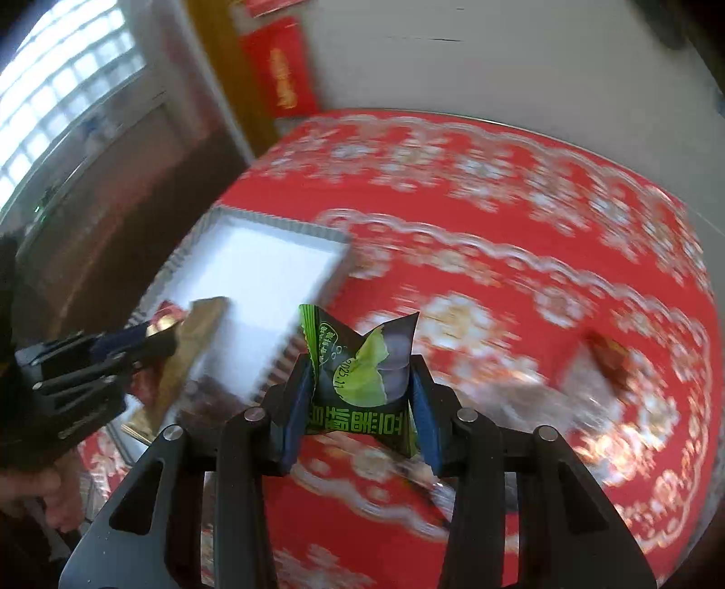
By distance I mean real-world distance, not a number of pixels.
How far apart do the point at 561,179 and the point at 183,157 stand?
74.3cm

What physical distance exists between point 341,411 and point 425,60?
21.50 inches

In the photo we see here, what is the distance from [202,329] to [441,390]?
0.251 m

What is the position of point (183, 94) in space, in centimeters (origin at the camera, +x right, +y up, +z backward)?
(-39.6, 45.5, -41.0)

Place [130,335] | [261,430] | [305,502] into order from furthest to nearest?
[305,502] > [130,335] > [261,430]

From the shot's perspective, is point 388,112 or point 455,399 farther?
point 388,112

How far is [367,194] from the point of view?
0.338m

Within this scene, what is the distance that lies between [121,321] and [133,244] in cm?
18.5

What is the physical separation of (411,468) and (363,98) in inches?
24.58

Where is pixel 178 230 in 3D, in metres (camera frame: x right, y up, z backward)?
(-0.436, 0.160, -0.559)

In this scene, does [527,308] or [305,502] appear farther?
[527,308]

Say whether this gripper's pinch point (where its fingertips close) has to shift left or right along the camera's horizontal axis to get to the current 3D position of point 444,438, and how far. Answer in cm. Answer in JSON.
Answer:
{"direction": "right", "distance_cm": 2.2}

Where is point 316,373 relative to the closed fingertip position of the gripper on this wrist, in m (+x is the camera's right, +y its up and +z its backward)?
(-0.018, 0.006, 0.023)

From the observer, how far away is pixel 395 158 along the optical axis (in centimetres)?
37.3

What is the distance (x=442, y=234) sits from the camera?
0.283 meters

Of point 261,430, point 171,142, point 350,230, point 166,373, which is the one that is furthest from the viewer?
point 171,142

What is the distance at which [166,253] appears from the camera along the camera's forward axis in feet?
1.808

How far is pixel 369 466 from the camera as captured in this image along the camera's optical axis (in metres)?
0.185

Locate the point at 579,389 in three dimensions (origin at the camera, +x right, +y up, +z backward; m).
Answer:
(0.165, -0.070, -0.151)

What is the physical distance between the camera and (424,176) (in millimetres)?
339

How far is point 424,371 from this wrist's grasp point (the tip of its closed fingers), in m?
0.039

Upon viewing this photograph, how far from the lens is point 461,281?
25.1 centimetres

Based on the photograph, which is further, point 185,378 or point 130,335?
point 185,378

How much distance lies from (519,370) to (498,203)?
200 mm

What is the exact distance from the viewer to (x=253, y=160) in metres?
0.655

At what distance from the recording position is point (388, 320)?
246 mm

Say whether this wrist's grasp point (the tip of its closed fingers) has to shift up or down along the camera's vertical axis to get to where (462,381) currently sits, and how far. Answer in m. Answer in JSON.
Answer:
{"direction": "down", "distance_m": 0.031}
